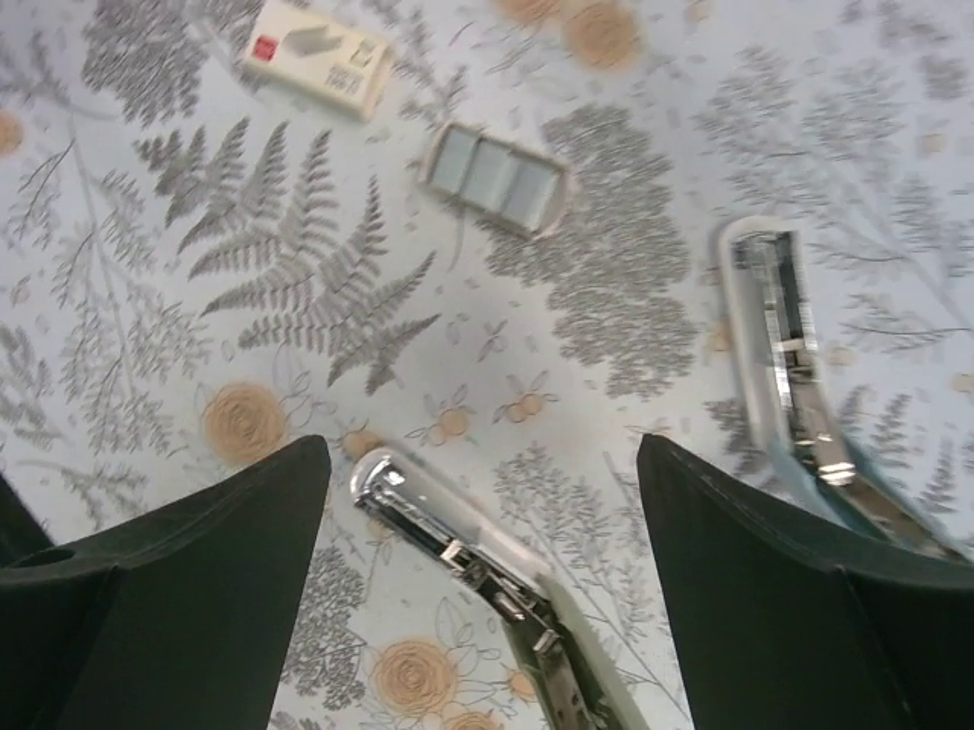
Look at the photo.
Query: What depth does the camera see the beige staple box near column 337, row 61 at? Give it in centimetres.
Result: 24.4 centimeters.
Query: Where does the beige staple box sit, left or right, with respect to the gripper?
Result: Left.
